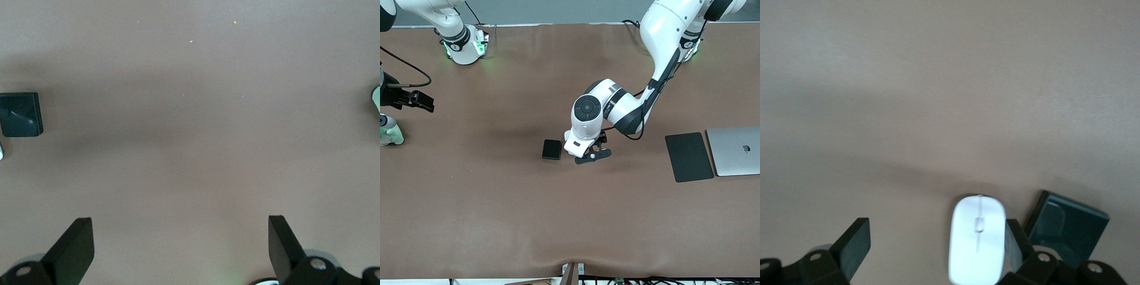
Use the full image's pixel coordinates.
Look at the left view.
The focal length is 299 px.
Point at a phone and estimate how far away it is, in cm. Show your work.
Location: (18, 114)
Edge pixels: (16, 92), (22, 136)
Span in the image = √((22 - 16)² + (136 - 92)²) = 44 px
Actual span ≈ 8.4 cm
Depth = focal length · actual span / span in the image = 299 · 8.4 / 44 = 57.1 cm
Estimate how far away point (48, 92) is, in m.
0.555
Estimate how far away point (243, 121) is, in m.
0.568
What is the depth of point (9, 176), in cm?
60.4
